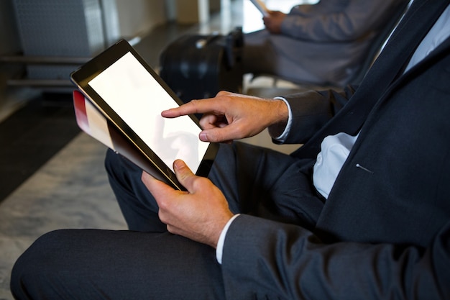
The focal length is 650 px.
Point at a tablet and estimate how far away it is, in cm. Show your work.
Position in the image: (144, 110)
Endpoints: (93, 58), (205, 175)
Span in the image = √((205 − 93)² + (175 − 58)²) = 162 px
True span ≈ 24.3 cm
Distance = focal length × true span ÷ span in the image = 650 × 24.3 ÷ 162 = 97.5 cm
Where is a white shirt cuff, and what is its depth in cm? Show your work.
Position in the image: (223, 239)
Endpoints: (217, 261), (235, 214)
Span in the image = √((235 − 217)² + (261 − 214)²) = 50 px
True span ≈ 7.0 cm
Distance = focal length × true span ÷ span in the image = 650 × 7.0 ÷ 50 = 91.0 cm
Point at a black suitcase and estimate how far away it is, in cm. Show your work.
Position in the image: (203, 65)
Endpoints: (159, 75), (241, 55)
Span in the image = √((241 − 159)² + (75 − 55)²) = 84 px
True span ≈ 27.5 cm
Distance = focal length × true span ÷ span in the image = 650 × 27.5 ÷ 84 = 212.8 cm
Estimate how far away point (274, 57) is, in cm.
220.2
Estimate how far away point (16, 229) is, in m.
1.662
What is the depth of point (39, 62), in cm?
250.6
